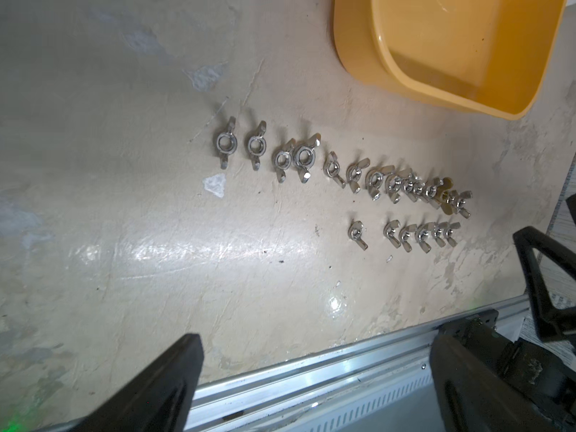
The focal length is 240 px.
Query: how far to strafe and how far to raise or lower to aim at the shallow yellow-orange plastic storage box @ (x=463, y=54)
Options: 17 cm left, 11 cm down | 17 cm right, 11 cm down | 17 cm left, 11 cm up | 17 cm right, 11 cm up
Result: 17 cm right, 11 cm up
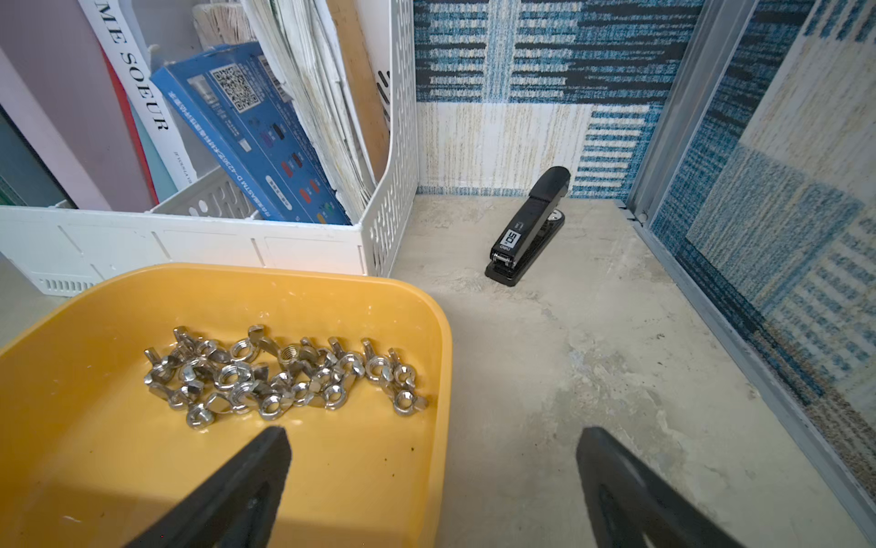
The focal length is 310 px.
Query: how far to strafe and how far to raise or lower to aim at the storage box @ (x=105, y=457)
Options: 20 cm left, 9 cm down | 20 cm left, 9 cm up | 20 cm right, 9 cm down | 20 cm right, 9 cm up
Result: 20 cm left, 9 cm down
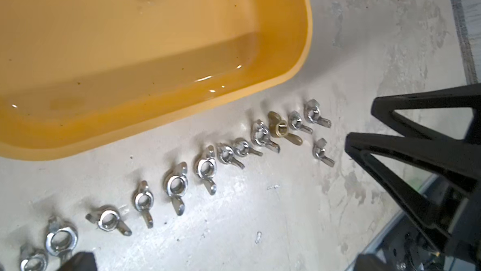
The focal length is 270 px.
Query: how far to strafe and how far to raise or lower to aim at the shallow yellow-orange plastic storage box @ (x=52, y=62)
Options: 12 cm left, 3 cm up | 12 cm right, 3 cm down | 12 cm right, 3 cm up | 12 cm left, 3 cm down
Result: 12 cm left, 3 cm up
